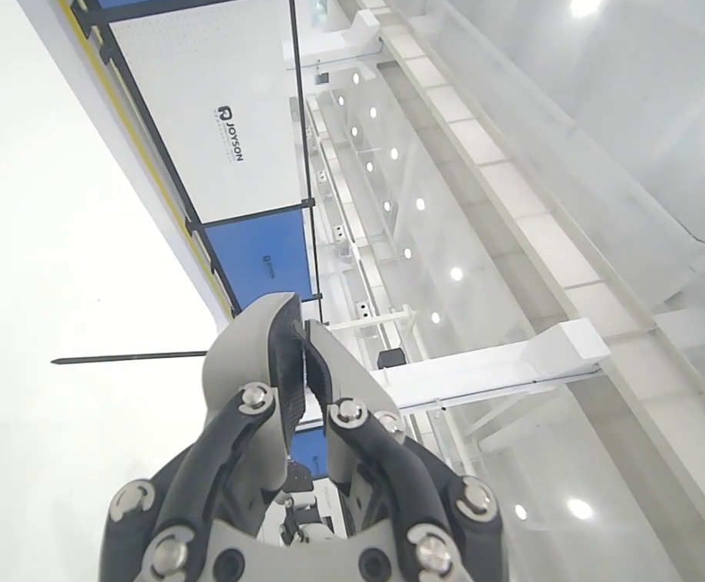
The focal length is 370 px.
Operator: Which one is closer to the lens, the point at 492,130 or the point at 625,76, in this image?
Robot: The point at 625,76.
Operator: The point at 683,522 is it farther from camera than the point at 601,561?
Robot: No.
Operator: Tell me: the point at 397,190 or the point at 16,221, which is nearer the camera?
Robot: The point at 16,221.
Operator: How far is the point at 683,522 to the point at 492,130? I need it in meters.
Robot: Approx. 4.44 m.
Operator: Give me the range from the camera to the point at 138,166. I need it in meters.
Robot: Approx. 1.92 m.
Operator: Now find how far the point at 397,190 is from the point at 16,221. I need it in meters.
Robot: Approx. 6.69 m.
